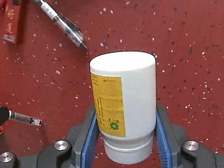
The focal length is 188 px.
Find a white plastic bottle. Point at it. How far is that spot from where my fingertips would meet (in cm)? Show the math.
Where the fingertips would meet: pixel (128, 113), depth ≈ 12.9 cm
White plastic bottle: pixel (128, 97), depth ≈ 8.8 cm
Forward = object depth - fingertip depth = 8.8 - 12.9 = -4.1 cm
Right of the fingertips ≈ 0.0 cm
Down from the fingertips ≈ -2.0 cm
Distance = √(forward² + right² + down²) = √((-4.1)² + 0.0² + (-2.0)²) = 4.6 cm
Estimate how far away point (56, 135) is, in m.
0.235
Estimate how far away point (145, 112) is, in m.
0.093
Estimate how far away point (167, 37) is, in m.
0.178
